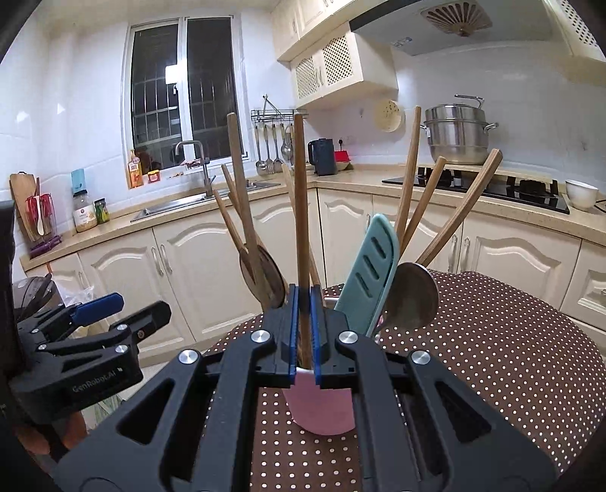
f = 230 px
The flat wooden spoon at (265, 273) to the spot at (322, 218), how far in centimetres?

109.4

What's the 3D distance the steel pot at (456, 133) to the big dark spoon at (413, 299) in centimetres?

85.8

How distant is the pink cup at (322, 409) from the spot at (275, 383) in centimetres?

10.1

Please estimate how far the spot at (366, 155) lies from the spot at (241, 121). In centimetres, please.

92.8

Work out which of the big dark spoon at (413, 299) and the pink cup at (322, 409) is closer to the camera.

big dark spoon

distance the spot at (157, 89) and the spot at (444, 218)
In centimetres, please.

183.2

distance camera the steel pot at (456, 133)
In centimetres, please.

66.3

